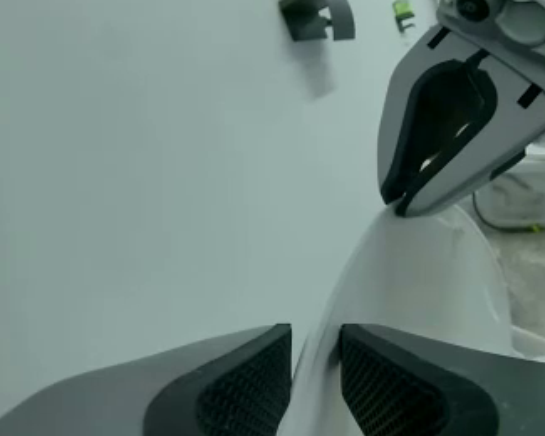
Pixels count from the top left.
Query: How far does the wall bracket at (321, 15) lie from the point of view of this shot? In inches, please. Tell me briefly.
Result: The depth of the wall bracket at (321, 15) is 18.4 inches.
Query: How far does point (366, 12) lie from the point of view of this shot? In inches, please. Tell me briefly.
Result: The depth of point (366, 12) is 32.7 inches.
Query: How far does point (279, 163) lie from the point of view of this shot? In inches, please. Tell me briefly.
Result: The depth of point (279, 163) is 19.4 inches.
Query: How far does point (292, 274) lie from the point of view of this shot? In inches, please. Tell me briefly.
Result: The depth of point (292, 274) is 20.5 inches.
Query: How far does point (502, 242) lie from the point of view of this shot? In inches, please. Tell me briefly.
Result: The depth of point (502, 242) is 35.4 inches.
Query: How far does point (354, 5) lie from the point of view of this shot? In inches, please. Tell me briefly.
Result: The depth of point (354, 5) is 29.5 inches.
